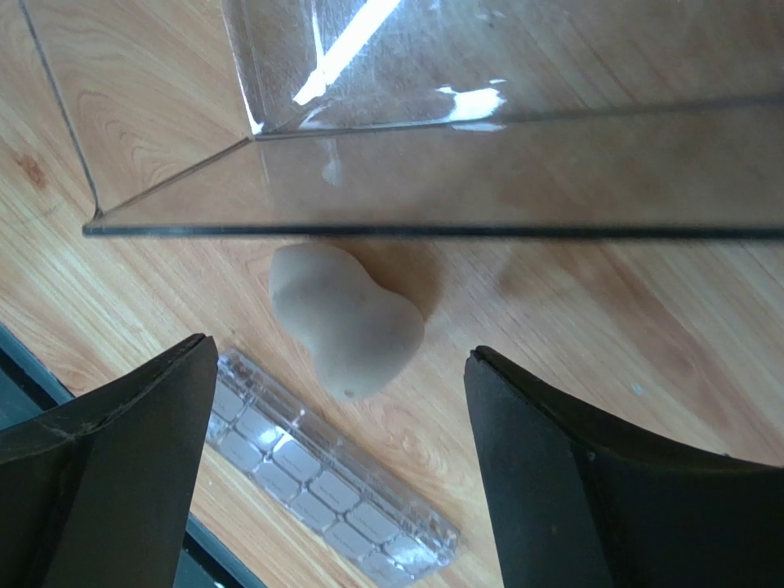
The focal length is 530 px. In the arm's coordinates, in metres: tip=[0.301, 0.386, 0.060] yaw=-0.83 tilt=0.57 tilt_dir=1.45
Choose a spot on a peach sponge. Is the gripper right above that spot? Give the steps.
Peach sponge: at (347, 316)
Going straight down, the gripper lands at: (354, 331)
Error right in the image ≈ -0.003 m
Error up in the image ≈ 0.003 m
Image right, in the arm's axes = (cos(yaw), sin(yaw)) = (cos(-0.83), sin(-0.83)) = (0.675, -0.738)
Image up, in the arm's axes = (-sin(yaw), cos(yaw)) = (0.738, 0.675)
Move = error right * image right + error up * image up = -0.003 * (0.675, -0.738) + 0.003 * (0.738, 0.675) = (0.000, 0.004) m
Target = tip + move = (0.301, 0.386) + (0.000, 0.004) = (0.301, 0.390) m
Distance to move = sqrt(0.000^2 + 0.004^2) = 0.004 m
Lined up (within 0.02 m)? 0.004 < 0.02, so yes
